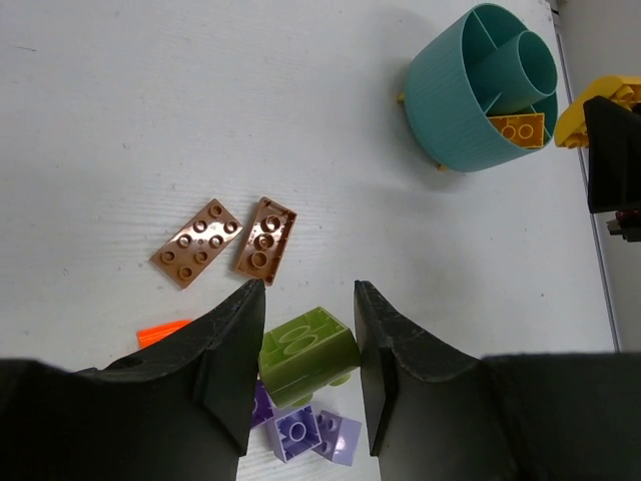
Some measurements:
Does the green brick fit in 0.8 inches of space side to side? (yes/no)
no

The small round teal plastic dish and the green brick: which of them is farther from the lens?
the small round teal plastic dish

